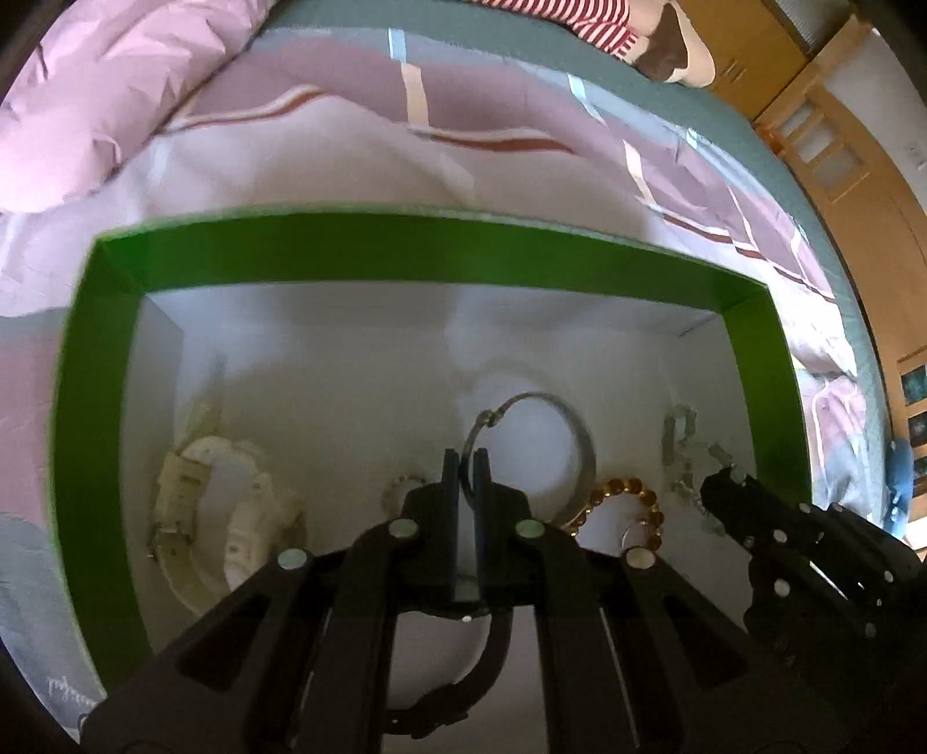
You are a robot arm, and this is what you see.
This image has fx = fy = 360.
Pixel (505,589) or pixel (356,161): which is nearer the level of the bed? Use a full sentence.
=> Of pixel (505,589) and pixel (356,161), pixel (356,161) is lower.
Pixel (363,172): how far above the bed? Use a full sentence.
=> Pixel (363,172) is 0.000 meters above the bed.
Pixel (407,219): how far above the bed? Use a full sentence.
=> Relative to the bed, the height of pixel (407,219) is 0.068 meters.
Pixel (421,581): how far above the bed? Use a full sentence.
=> Pixel (421,581) is 0.062 meters above the bed.
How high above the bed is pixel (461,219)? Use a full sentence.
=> Pixel (461,219) is 0.070 meters above the bed.
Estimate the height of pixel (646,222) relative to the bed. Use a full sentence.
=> Measured up from the bed, pixel (646,222) is at 0.015 meters.
